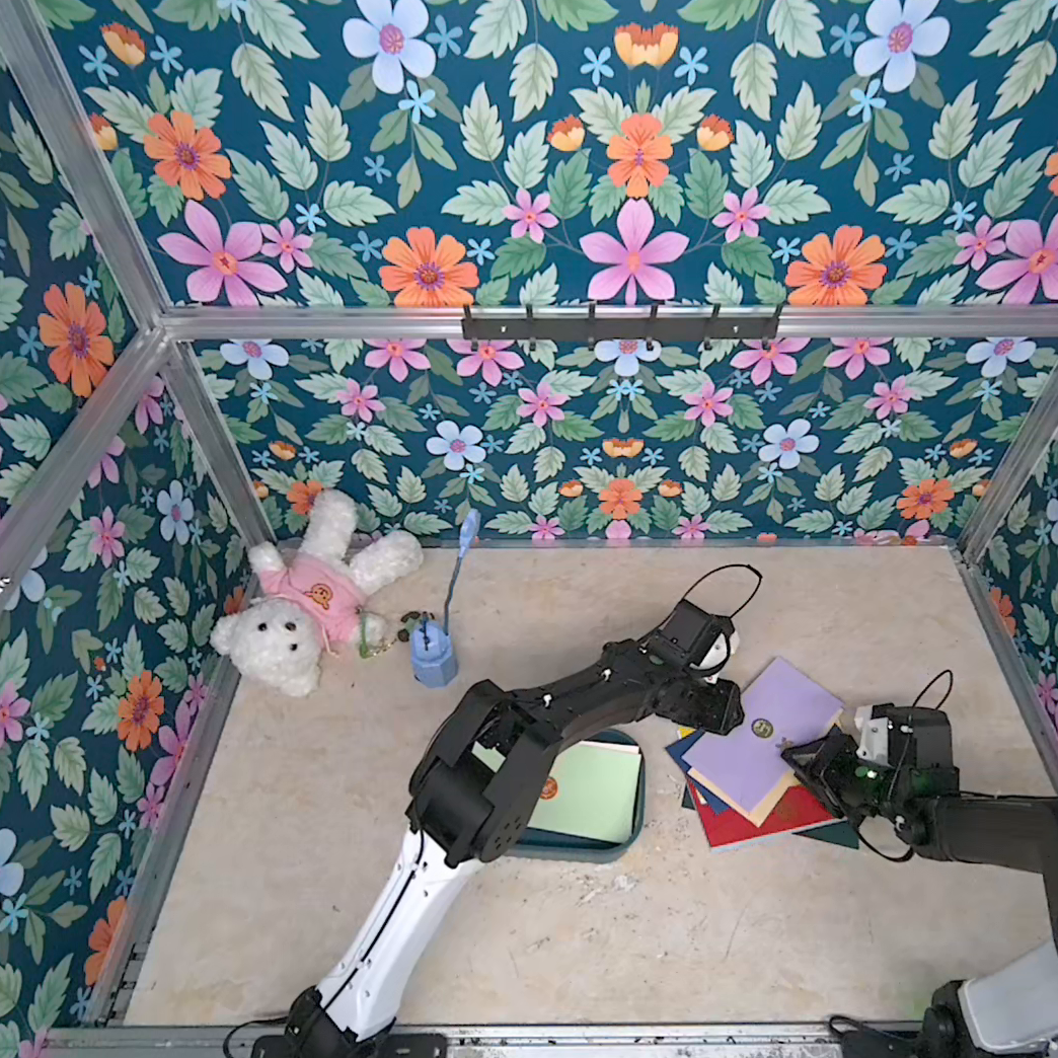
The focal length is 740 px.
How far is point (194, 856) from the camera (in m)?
0.907
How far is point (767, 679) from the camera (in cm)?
104.4
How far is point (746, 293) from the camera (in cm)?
93.8
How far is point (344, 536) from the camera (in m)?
1.119
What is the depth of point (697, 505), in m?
1.207
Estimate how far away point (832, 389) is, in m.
1.051
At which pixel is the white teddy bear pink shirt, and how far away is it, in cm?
(299, 609), 101.9 cm
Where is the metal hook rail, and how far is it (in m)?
(651, 327), 0.939 m
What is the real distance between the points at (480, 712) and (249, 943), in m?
0.465
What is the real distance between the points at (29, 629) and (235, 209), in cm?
51.8
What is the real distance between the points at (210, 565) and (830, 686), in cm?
93.2
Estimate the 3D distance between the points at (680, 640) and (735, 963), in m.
0.363
